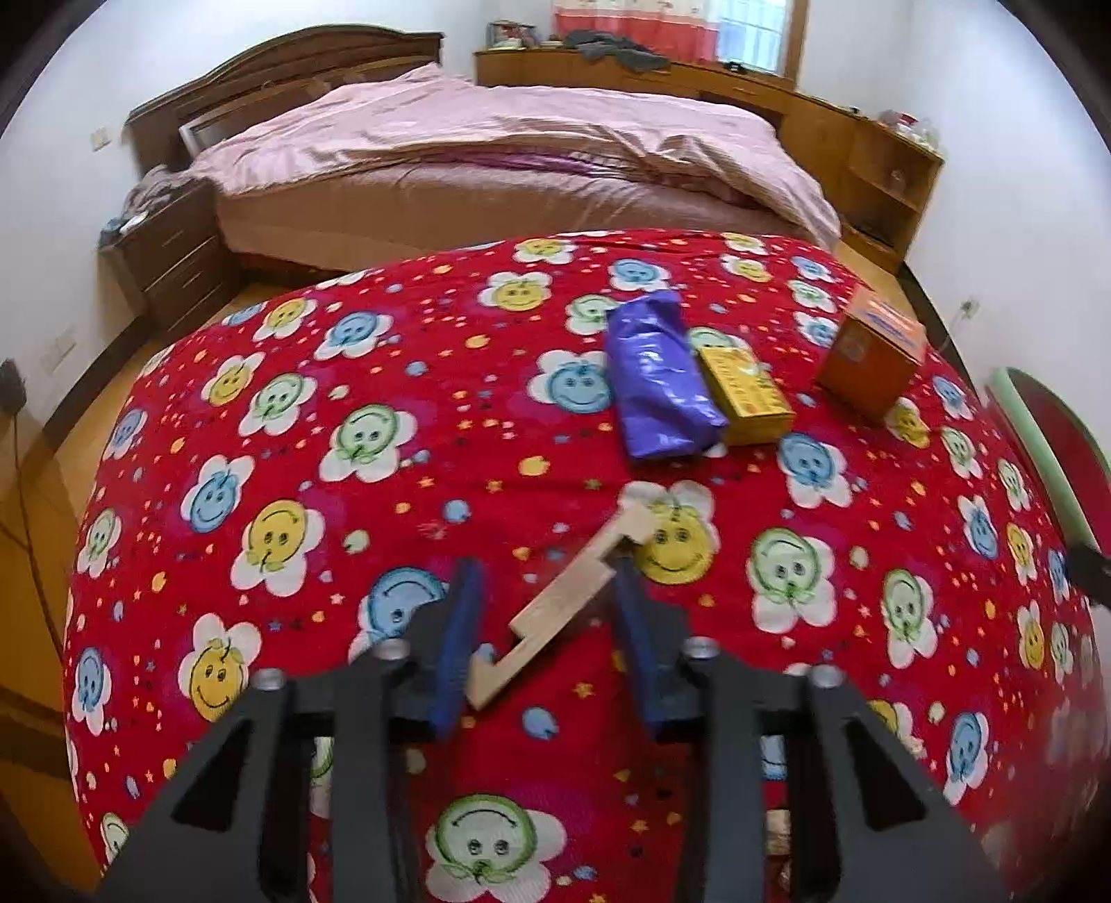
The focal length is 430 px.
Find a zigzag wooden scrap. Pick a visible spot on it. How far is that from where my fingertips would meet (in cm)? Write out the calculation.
Where the fingertips would meet: at (549, 570), depth ≈ 13.1 cm
Zigzag wooden scrap: at (566, 603), depth ≈ 10.8 cm
Forward = object depth - fingertip depth = 10.8 - 13.1 = -2.3 cm
Right of the fingertips ≈ 0.4 cm
Down from the fingertips ≈ 0.3 cm
Distance = √(forward² + right² + down²) = √((-2.3)² + 0.4² + 0.3²) = 2.4 cm
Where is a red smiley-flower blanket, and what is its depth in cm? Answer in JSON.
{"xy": [389, 431], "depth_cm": 15.6}
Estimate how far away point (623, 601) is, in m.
0.10
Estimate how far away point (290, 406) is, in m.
0.16
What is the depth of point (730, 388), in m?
0.15
